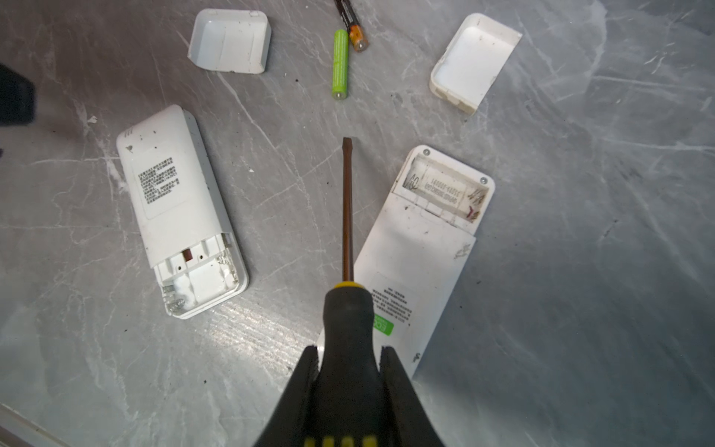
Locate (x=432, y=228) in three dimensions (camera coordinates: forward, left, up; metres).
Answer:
(0.143, -0.047, -0.007)

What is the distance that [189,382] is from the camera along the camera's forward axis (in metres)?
0.163

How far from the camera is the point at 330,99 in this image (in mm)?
177

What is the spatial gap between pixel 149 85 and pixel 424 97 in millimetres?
206

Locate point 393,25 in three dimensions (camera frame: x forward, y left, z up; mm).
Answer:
(179, -32, 128)

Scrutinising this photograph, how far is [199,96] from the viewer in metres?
0.188

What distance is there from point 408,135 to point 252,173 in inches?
4.33

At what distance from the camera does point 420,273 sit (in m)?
0.141

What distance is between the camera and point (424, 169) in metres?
0.155

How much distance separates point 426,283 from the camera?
0.459 feet

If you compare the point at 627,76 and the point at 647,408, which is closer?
the point at 647,408

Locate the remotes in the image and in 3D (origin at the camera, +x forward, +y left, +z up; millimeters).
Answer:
[174, 201], at (160, 112, 9)

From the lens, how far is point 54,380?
6.78 inches

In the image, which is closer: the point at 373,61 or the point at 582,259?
the point at 582,259

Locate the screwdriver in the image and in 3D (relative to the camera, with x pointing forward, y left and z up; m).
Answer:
(347, 217), at (0.127, 0.001, 0.000)

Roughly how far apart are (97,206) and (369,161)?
202 mm

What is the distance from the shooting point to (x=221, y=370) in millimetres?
162

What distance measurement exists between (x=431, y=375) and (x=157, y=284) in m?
0.188
